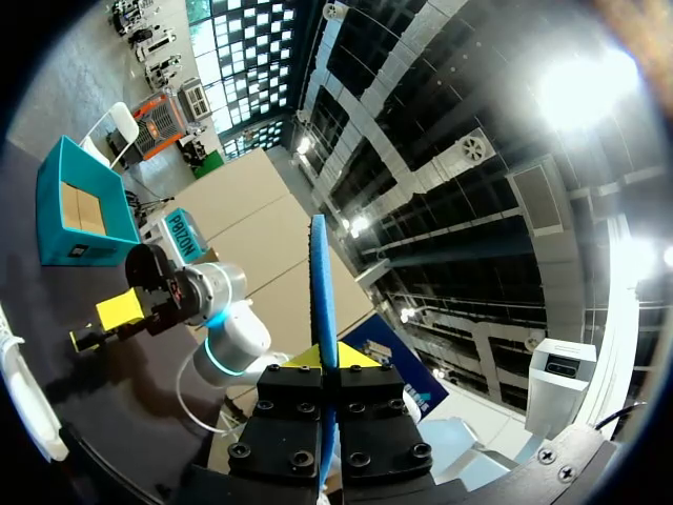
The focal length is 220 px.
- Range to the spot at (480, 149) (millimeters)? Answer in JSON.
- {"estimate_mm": 3169}
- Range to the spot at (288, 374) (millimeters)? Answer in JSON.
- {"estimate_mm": 81}
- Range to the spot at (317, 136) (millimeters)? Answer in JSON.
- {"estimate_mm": 7332}
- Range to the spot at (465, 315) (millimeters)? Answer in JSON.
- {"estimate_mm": 5874}
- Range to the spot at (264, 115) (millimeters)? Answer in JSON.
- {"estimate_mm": 7352}
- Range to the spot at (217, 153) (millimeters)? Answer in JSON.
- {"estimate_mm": 6364}
